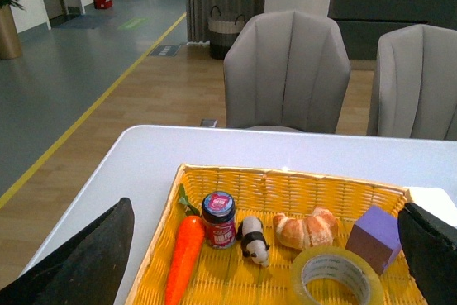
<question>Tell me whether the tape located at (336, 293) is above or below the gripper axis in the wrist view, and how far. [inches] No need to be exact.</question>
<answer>down 13 inches</answer>
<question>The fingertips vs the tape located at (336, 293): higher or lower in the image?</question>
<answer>higher</answer>
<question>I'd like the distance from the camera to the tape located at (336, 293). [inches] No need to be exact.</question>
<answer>17 inches</answer>
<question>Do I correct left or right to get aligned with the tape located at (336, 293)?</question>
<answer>right</answer>
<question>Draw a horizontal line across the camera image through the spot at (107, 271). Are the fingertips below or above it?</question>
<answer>above</answer>
